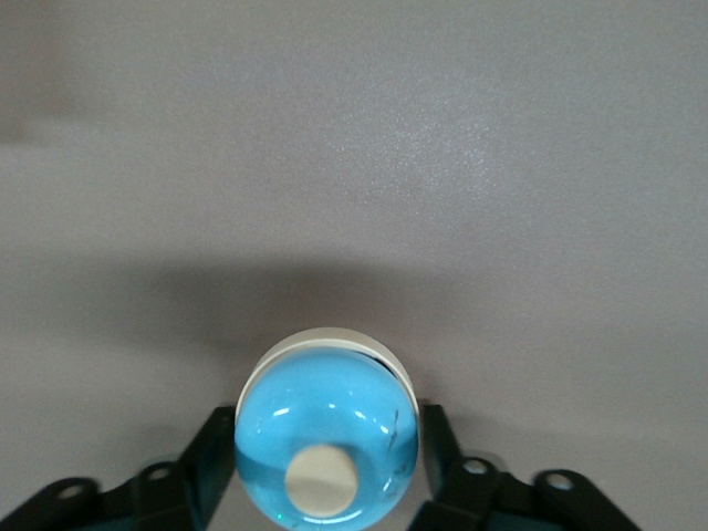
From the fingertips, the distance to the light blue bell @ (329, 431) comes to 5.0 cm.
